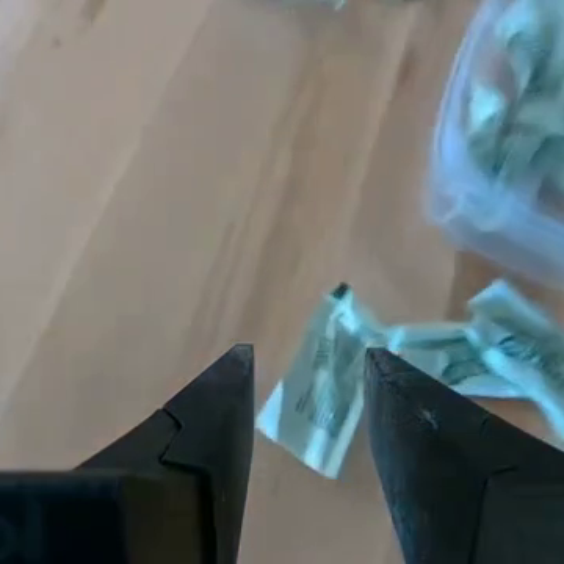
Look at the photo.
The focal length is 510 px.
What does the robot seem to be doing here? It seems to be picking up a small packet from the wooden surface, perhaps to put it in the plastic container.
What lateral offset separates the loose packet at (317, 384) from the gripper's fingertips? In millimeters, please. Right by 6 millimeters
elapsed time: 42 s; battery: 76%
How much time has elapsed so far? The elapsed time is 42 seconds.
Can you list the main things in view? Gripper jaws, pale green packets, a clear plastic container, a wooden surface
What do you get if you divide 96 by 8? Dividing 96 by 8 gives 12.
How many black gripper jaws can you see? Two jaws
